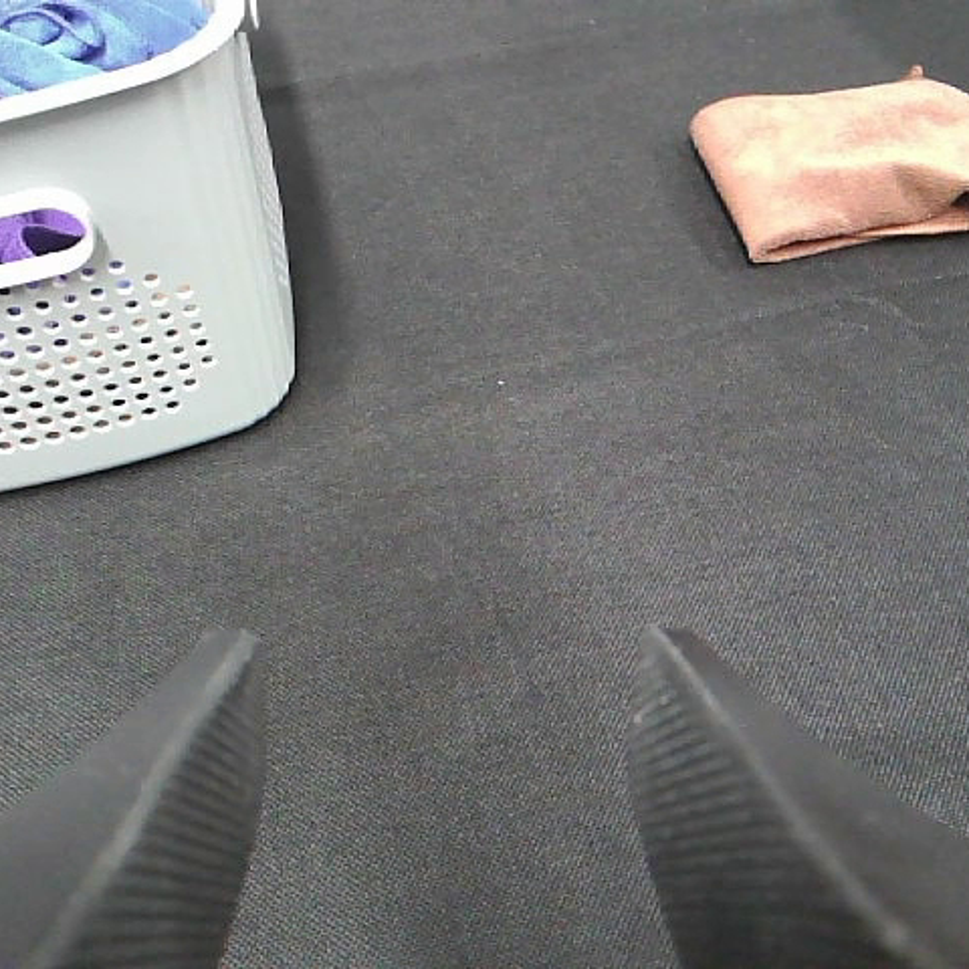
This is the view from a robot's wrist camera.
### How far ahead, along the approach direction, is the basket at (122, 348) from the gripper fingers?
29.2 cm along the approach axis.

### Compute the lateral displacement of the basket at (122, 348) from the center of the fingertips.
12.6 cm left or so.

